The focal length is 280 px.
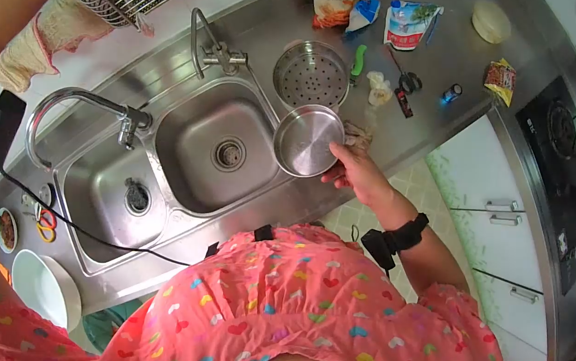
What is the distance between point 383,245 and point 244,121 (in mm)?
581

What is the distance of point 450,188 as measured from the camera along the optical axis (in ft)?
3.773

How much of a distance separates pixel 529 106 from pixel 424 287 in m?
0.721

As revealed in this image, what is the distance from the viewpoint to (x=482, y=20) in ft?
2.032

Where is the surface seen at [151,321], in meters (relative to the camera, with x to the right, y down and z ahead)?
(-0.135, 0.148, 0.241)

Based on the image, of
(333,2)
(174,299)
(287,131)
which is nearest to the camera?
(174,299)

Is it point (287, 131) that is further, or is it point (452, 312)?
point (287, 131)

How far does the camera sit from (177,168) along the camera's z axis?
2.606ft

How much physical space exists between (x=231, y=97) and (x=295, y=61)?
10.88 inches

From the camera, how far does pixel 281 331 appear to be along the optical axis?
213mm

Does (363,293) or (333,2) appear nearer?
(363,293)

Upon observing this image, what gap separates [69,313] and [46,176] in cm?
44.8

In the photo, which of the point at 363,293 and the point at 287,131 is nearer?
the point at 363,293

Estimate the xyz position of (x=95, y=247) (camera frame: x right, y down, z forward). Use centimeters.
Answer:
(-56.8, 21.7, 69.2)

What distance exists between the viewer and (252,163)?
0.842m

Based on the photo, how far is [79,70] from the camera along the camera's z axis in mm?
492

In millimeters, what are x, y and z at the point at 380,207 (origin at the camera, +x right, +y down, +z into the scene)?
(140, 42, 412)

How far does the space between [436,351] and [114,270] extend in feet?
2.575

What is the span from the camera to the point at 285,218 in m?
1.018

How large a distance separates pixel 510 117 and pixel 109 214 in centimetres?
132.9

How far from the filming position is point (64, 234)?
66.9 cm

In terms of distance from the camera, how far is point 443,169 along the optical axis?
3.750ft

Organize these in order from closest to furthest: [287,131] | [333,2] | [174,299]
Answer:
[174,299] < [287,131] < [333,2]
